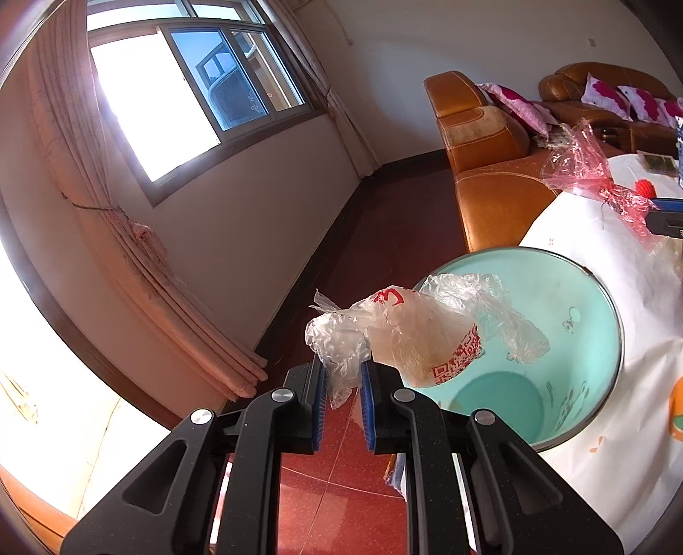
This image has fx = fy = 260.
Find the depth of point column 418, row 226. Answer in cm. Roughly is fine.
163 centimetres, roughly.
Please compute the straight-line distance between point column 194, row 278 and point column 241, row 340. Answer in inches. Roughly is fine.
Roughly 14 inches.
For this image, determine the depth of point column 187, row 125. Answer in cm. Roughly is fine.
Somewhere near 96 centimetres.
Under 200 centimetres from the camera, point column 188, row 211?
yep
